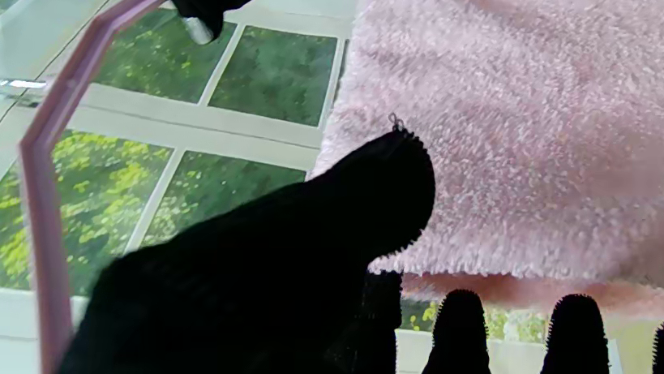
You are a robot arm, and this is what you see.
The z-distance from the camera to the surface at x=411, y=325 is 59.0 centimetres.
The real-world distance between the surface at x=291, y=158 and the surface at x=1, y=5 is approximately 52.9 centimetres.
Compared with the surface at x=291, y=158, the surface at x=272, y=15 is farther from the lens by 16.8 centimetres.
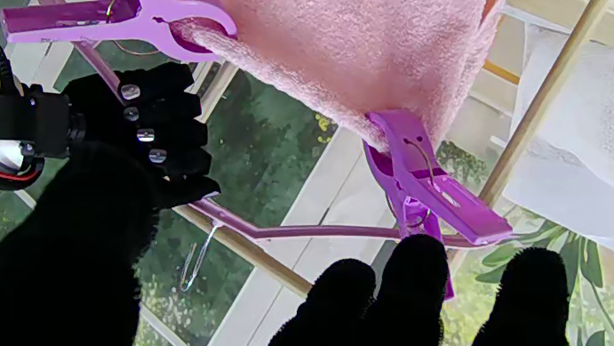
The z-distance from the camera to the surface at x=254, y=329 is 69.8 centimetres.
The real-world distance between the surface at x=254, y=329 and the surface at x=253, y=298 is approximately 4.4 centimetres.
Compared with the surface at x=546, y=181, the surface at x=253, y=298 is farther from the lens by 9.9 centimetres.
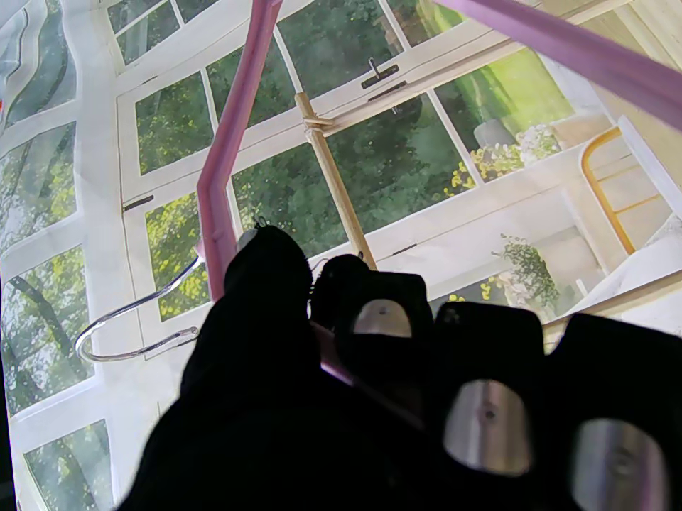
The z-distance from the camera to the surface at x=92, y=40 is 91.5 centimetres.
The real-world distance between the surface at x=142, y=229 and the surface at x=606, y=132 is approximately 79.2 centimetres.
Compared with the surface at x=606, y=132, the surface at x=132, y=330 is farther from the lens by 8.8 centimetres.
